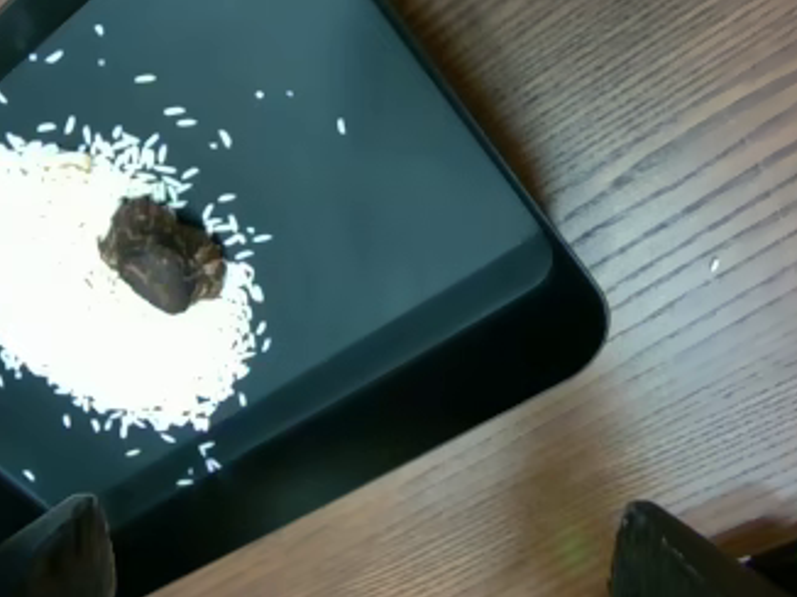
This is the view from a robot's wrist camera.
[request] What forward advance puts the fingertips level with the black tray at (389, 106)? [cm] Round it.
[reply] 18
